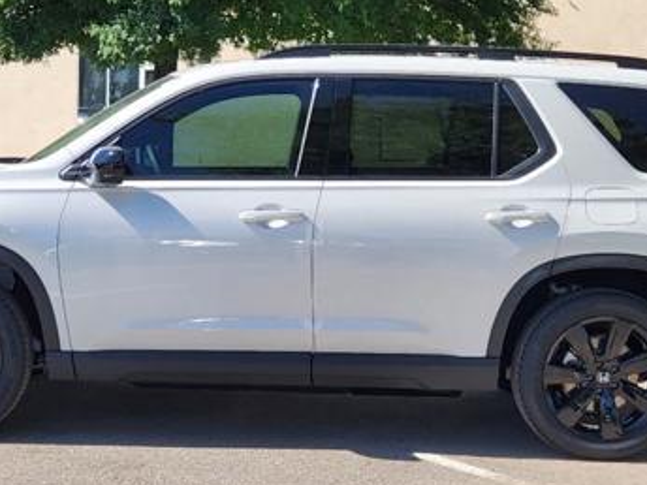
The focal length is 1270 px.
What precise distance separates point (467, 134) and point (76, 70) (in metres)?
21.0

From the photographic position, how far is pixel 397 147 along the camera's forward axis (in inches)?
234

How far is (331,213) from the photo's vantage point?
5795mm

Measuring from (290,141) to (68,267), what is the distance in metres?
1.18

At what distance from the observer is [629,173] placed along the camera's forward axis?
5.95m

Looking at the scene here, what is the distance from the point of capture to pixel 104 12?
43.2 ft

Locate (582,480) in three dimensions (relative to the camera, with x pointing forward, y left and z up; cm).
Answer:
(565, -114, -105)

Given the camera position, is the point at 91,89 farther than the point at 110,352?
Yes

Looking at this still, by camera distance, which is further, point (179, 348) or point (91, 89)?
point (91, 89)

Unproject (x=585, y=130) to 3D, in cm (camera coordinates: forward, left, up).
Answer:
(596, -122, 52)

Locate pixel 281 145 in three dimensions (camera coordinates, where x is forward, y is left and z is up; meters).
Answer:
(5.93, 0.20, 0.45)

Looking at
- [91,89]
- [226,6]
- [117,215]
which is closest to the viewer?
[117,215]

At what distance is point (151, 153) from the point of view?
593 centimetres

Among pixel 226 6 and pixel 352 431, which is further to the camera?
pixel 226 6

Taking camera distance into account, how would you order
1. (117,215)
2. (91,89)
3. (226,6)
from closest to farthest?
(117,215) < (226,6) < (91,89)

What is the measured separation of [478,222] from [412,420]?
1.40 m

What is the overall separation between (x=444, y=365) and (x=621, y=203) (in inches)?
43.3

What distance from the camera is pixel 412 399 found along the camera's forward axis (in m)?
7.28

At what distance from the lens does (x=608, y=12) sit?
1996 cm

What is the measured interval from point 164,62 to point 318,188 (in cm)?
841

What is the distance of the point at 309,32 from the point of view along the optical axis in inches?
509

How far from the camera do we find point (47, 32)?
43.9 feet

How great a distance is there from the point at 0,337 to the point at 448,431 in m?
2.28
